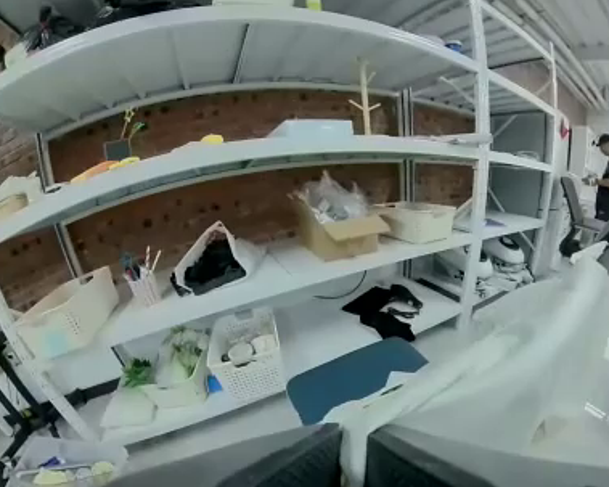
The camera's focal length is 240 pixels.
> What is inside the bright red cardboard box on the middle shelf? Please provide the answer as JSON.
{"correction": "The cardboard box is brown, not bright red.", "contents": "clear plastic material"}
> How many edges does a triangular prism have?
A triangular prism has nine edges.
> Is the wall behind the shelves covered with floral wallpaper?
No, the wall behind the shelves is made of brick.
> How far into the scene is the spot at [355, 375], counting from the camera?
Approx. 555 mm
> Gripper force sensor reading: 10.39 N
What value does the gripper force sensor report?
The gripper force sensor reports 10.39 N.
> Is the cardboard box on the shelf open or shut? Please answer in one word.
Open
